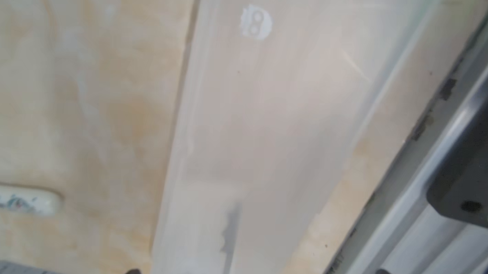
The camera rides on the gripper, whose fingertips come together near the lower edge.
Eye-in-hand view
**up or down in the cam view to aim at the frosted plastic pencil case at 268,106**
Direction: up.

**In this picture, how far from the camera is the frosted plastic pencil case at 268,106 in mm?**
It's 109 millimetres away.

